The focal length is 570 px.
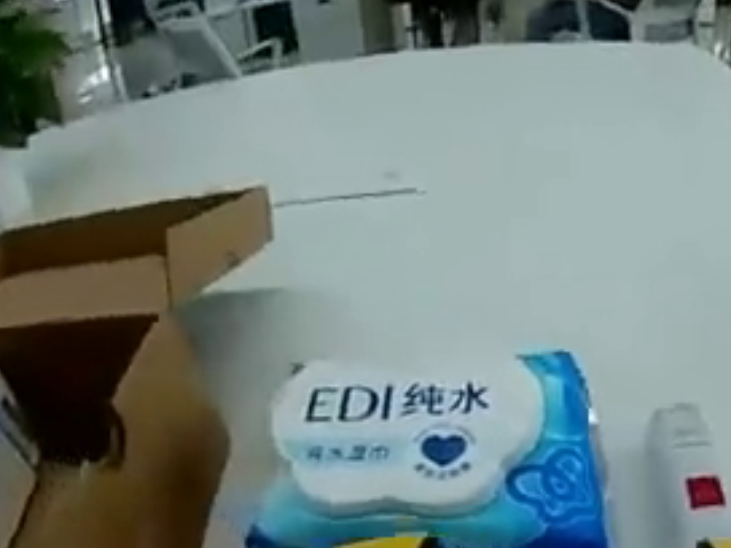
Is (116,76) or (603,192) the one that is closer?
(603,192)

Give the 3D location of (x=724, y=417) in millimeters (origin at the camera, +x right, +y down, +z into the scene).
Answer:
(180, 75, 241)

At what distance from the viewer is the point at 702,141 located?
514 mm

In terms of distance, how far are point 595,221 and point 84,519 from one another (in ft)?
1.31

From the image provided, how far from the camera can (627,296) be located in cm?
33.8

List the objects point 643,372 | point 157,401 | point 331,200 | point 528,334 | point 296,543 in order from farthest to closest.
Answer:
point 331,200, point 528,334, point 643,372, point 157,401, point 296,543

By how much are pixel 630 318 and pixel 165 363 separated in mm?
267

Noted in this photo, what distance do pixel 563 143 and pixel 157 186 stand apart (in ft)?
1.61

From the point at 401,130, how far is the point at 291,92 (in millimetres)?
342

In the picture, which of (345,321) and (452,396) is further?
(345,321)

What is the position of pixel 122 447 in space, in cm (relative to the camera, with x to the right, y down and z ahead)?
(-10.5, 6.7, 21.3)

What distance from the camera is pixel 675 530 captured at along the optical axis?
0.18 metres

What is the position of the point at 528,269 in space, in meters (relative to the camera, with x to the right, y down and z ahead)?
(0.113, -0.003, 0.385)

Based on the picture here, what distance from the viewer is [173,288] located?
10.44 inches

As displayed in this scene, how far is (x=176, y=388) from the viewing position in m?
0.26

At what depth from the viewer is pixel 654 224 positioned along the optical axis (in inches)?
15.76

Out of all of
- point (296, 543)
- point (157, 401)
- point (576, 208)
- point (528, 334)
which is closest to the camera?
point (296, 543)

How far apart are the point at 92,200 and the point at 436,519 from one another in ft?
2.27

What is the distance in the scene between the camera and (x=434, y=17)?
2622 millimetres

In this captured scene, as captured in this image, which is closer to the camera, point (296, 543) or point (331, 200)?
point (296, 543)

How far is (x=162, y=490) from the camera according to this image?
0.23m

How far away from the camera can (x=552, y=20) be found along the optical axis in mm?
2453

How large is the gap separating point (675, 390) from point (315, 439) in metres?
0.19
